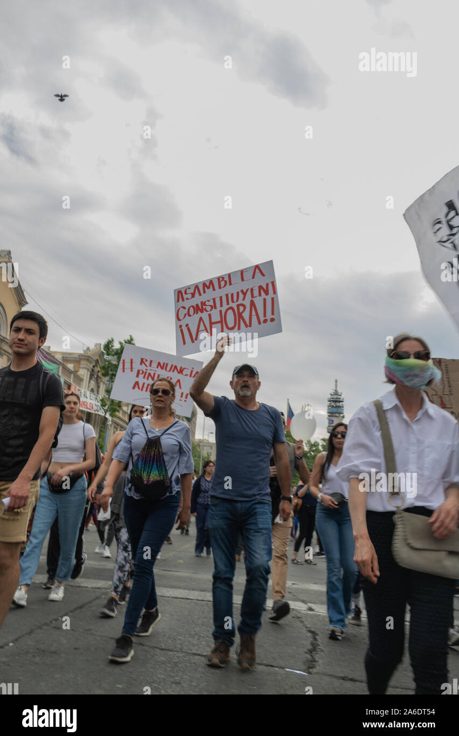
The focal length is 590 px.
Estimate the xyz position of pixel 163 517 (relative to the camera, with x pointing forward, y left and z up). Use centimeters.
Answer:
(433, 49, -110)

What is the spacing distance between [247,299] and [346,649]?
10.6 ft

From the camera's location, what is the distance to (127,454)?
466 cm

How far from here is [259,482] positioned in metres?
4.30

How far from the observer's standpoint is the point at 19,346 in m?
3.68

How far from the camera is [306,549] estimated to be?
11.7 m

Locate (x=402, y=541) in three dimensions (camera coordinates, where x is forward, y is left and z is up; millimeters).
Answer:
(2581, -762, -764)

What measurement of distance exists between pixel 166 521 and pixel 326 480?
219 centimetres

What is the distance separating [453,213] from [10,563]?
3774mm

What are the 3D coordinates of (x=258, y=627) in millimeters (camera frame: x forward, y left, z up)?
(4058, -198, -1799)

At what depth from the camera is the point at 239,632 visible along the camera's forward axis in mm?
4019

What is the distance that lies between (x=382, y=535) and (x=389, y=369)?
0.84 m

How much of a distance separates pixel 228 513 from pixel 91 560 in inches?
209

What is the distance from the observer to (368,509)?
9.16 ft

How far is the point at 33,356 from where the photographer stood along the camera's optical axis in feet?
12.6

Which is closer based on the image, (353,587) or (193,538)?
(353,587)

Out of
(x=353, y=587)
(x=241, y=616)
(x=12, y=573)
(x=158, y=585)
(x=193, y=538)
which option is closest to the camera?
(x=12, y=573)

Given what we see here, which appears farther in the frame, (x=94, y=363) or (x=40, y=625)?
(x=94, y=363)

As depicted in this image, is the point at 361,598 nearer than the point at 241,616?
No

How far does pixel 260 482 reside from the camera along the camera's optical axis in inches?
170

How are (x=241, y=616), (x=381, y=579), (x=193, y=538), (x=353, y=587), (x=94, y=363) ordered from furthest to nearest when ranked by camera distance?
(x=94, y=363)
(x=193, y=538)
(x=353, y=587)
(x=241, y=616)
(x=381, y=579)

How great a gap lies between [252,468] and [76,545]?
2700 mm

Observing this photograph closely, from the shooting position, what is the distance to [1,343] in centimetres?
2781
